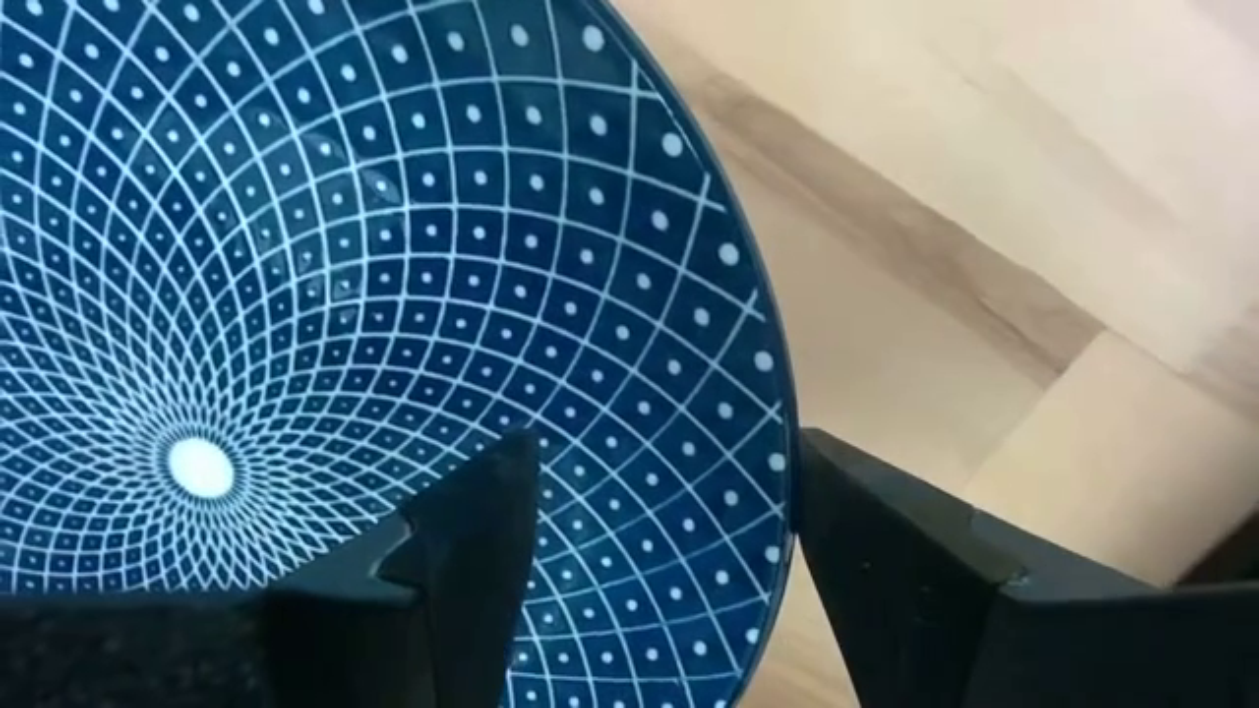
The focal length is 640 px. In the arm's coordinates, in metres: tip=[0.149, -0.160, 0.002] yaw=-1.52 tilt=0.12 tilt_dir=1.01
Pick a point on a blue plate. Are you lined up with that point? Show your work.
Blue plate: at (378, 246)
Going straight down, the gripper lands at: (686, 456)
Gap right in the image ≈ -0.054 m
Gap up in the image ≈ 0.034 m
Image right, in the arm's axes = (cos(yaw), sin(yaw)) = (cos(-1.52), sin(-1.52)) = (0.051, -0.999)
Image up, in the arm's axes = (-sin(yaw), cos(yaw)) = (0.999, 0.051)
Move = gap right · image right + gap up · image up = -0.054 · (0.051, -0.999) + 0.034 · (0.999, 0.051) = (0.031, 0.056) m
Target = tip + move = (0.149, -0.160) + (0.031, 0.056) = (0.180, -0.104) m
Length of the move = √(0.031² + 0.056²) = 0.064 m
Lined up (within 0.02 m)? 0.064 ≥ 0.02, so no
